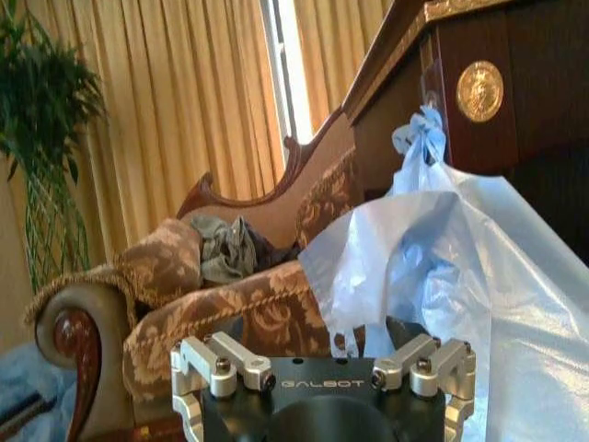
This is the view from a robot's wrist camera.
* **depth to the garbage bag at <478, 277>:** 24.9 cm
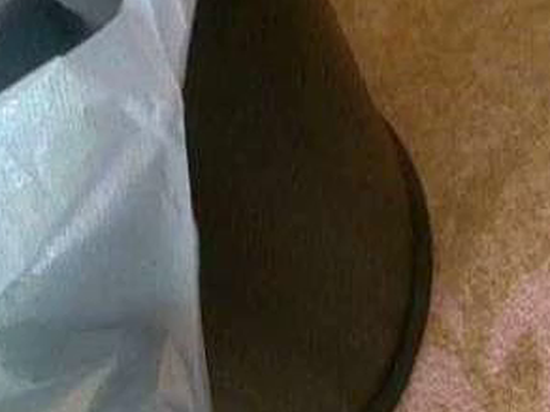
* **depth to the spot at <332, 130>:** 25.7 cm
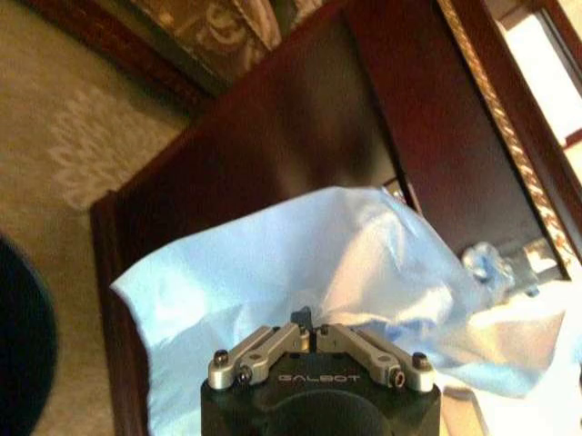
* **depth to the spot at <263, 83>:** 55.2 cm
